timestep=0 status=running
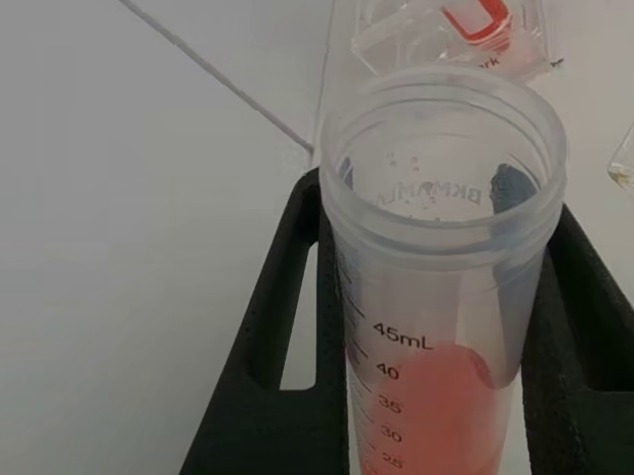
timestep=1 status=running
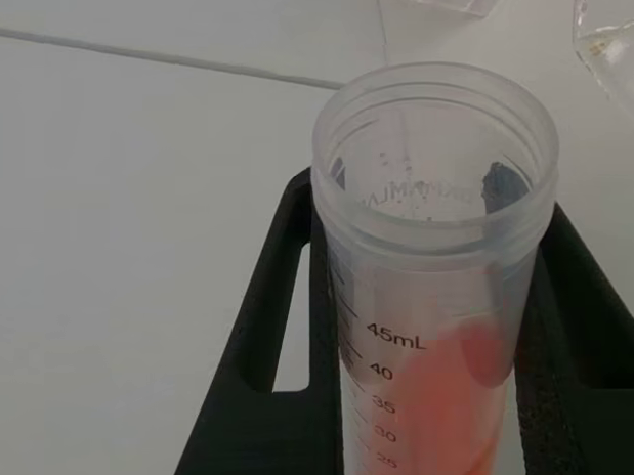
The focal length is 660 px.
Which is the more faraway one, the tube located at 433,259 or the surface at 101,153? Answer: The surface at 101,153
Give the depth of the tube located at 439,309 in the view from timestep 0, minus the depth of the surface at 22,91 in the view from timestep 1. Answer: -24.7 centimeters
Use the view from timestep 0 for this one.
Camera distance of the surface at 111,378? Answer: Around 31.1 centimeters
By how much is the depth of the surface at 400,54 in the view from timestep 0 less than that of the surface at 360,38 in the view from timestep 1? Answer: 8.6 centimeters
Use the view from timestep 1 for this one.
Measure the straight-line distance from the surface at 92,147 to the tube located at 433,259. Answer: Around 28.7 centimeters
